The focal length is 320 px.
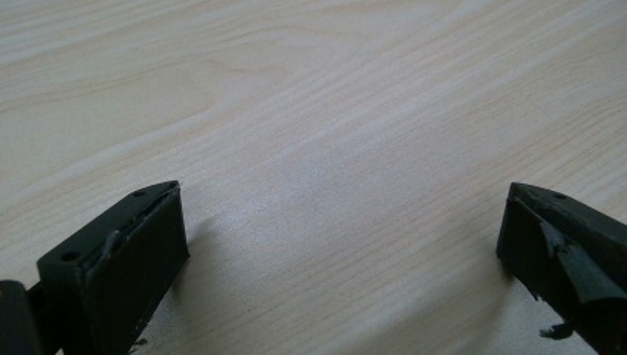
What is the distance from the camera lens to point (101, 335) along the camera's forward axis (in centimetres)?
5.7

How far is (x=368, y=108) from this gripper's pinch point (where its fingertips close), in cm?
3.6

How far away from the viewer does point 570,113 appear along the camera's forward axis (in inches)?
4.75

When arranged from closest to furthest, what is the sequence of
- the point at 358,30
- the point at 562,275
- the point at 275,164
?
the point at 562,275
the point at 275,164
the point at 358,30

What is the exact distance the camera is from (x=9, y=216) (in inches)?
4.08

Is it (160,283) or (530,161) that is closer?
(160,283)

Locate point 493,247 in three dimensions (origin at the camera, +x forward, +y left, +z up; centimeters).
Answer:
(10.0, -5.6, -2.2)

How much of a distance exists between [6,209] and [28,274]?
2.5cm

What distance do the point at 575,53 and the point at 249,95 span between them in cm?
13.7

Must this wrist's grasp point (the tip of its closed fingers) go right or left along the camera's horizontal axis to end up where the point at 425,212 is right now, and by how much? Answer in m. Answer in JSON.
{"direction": "right", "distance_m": 0.027}

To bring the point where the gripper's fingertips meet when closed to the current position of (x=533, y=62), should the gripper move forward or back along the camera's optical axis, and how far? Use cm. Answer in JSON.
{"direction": "forward", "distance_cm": 1.8}

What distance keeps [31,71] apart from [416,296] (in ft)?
0.55

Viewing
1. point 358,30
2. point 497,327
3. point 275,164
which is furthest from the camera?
point 358,30

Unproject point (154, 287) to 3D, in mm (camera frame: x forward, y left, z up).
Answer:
(73, 36, -25)

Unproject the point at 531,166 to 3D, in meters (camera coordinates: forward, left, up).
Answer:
(0.111, -0.076, 0.004)

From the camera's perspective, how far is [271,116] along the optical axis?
12.0 centimetres

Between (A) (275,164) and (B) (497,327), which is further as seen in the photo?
(A) (275,164)

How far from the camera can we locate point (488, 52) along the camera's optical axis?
0.440 feet

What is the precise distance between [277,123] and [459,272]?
0.08 meters

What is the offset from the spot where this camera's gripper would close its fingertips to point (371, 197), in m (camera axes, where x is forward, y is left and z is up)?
(-0.007, -0.010, 0.001)

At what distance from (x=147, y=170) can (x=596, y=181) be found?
0.15m

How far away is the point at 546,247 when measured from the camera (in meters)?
0.07

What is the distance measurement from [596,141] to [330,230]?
0.10 meters

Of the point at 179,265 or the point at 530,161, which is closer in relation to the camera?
the point at 179,265

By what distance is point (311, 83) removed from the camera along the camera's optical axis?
0.13 m

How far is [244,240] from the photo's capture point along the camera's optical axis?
10.1cm

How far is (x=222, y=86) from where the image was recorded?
0.414 feet
